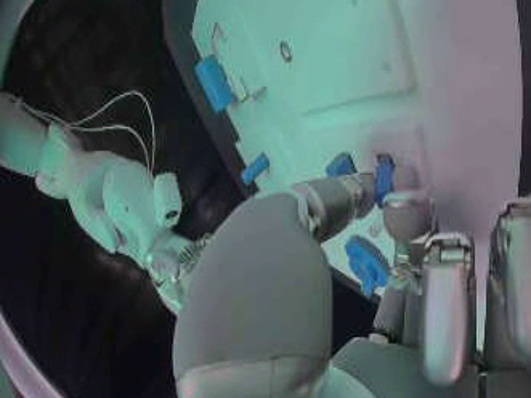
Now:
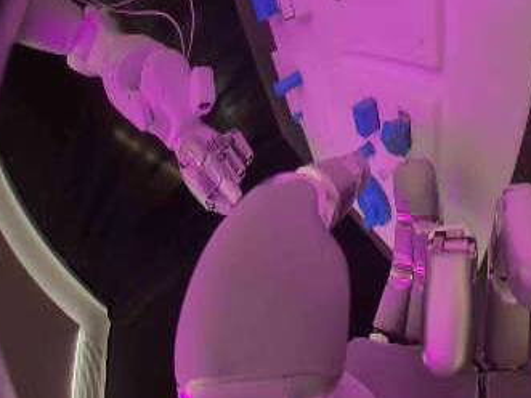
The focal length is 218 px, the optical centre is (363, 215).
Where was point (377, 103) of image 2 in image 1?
[351, 156]
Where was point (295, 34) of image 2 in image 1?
[254, 114]
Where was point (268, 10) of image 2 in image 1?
[224, 99]
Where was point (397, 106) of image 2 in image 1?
[374, 151]
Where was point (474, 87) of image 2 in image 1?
[454, 93]
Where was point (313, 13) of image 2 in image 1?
[267, 85]
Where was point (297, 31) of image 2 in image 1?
[255, 110]
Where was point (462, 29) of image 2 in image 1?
[427, 36]
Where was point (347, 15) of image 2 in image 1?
[301, 72]
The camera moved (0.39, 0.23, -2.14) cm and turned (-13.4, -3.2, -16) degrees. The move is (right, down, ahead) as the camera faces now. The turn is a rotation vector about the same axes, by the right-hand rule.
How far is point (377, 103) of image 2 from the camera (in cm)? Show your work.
In image 1: (351, 156)
Lens distortion: too large to triangulate
Depth ≈ 16.7 cm
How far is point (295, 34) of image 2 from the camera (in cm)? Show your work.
In image 1: (254, 114)
Lens distortion: too large to triangulate
Depth ≈ 22.7 cm
